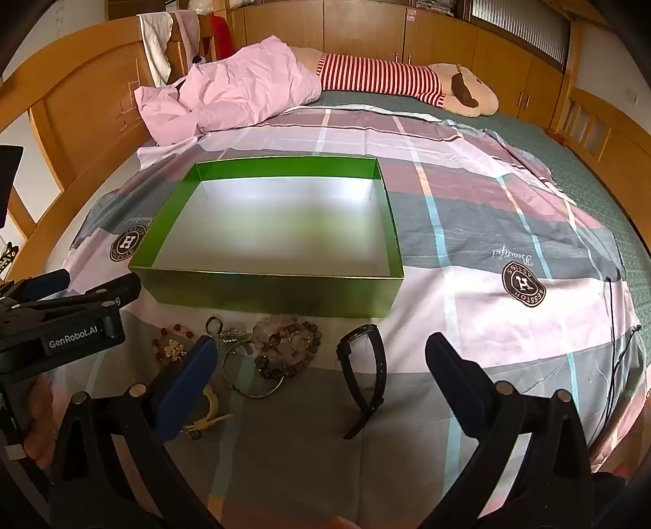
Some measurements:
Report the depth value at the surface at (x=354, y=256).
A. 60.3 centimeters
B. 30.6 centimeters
B
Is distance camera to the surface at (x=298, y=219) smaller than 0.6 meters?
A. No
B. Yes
B
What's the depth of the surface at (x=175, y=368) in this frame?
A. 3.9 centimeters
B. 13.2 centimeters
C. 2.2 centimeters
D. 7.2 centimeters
D
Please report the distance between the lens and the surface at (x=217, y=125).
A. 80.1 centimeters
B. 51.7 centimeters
B
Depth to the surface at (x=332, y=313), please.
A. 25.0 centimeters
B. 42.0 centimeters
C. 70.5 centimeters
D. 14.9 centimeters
A
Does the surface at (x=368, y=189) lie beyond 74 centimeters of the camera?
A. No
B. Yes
A
